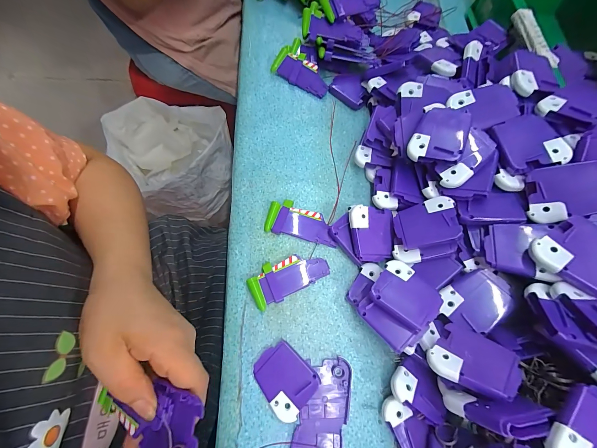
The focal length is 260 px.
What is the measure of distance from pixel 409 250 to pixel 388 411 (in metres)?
0.157

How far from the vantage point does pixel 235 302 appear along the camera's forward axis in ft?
0.966

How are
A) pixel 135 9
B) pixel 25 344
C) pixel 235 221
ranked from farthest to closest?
pixel 135 9
pixel 235 221
pixel 25 344

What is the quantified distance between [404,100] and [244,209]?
229 millimetres

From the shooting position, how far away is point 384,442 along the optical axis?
0.845 feet

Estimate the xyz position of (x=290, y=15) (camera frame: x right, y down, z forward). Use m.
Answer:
(-0.014, -0.350, 0.444)

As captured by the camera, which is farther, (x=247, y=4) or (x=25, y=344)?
(x=247, y=4)

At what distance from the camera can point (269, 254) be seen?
313mm

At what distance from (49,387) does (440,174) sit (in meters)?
0.386

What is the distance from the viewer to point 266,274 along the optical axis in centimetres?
29.6

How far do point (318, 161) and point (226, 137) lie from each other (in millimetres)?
488

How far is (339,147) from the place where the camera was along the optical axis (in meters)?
0.364

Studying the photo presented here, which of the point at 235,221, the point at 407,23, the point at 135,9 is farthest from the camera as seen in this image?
the point at 135,9

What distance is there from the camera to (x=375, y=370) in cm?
27.7

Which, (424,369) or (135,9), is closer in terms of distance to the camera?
(424,369)

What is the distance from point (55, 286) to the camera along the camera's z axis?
21.5 cm

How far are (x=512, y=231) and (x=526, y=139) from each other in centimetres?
9.5

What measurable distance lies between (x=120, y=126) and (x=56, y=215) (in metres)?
0.658

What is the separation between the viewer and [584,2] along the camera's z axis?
1.468 feet

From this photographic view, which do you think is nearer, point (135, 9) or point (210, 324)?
point (210, 324)

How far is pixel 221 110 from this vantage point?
2.520 feet

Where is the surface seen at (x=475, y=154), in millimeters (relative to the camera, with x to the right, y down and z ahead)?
(178, -70, 267)

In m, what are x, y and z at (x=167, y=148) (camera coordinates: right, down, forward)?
(-0.386, -0.221, 0.779)
